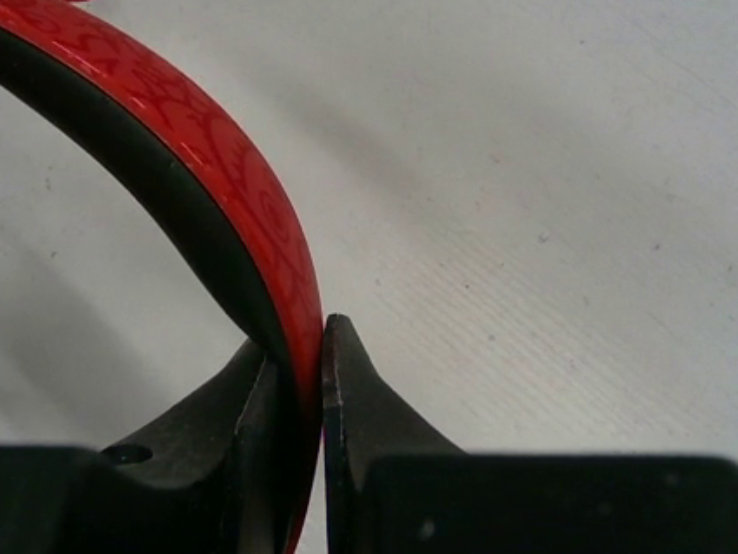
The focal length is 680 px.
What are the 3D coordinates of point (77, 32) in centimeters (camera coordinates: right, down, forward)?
(-4.5, -3.8, 10.2)

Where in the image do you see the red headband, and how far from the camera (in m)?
(216, 174), 0.104 m

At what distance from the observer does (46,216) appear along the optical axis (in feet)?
1.008

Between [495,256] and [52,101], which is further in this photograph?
[495,256]

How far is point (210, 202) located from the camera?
0.105m

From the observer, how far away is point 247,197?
108mm

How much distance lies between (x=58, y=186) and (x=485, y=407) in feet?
0.712

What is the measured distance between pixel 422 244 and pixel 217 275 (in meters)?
0.193

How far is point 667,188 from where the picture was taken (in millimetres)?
296

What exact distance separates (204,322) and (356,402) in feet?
0.689

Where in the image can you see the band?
(304, 341)

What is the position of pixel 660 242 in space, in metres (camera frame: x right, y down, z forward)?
(0.124, -0.015, 0.293)

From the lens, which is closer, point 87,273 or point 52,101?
point 52,101

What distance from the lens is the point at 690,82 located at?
0.302 meters

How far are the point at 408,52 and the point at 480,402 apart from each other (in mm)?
159

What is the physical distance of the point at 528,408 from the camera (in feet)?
0.939

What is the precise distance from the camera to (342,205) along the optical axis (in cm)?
30.2

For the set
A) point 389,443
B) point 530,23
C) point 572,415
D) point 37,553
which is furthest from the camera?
point 530,23

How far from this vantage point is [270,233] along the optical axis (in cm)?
11.1
